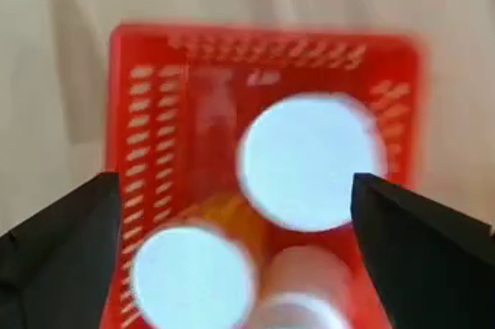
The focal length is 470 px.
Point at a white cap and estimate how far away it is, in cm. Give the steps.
Location: (311, 139)
Endpoints: (237, 162), (382, 162)
Size in the image = 382 - 237 = 145 px
Real size ≈ 4.6 cm
Depth = focal length · real size / size in the image = 470 · 4.6 / 145 = 14.9 cm
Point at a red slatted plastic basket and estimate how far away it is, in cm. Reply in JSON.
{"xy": [375, 74], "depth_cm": 18.3}
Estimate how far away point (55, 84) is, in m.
0.254
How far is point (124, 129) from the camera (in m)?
0.187
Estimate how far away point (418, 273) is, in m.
0.080
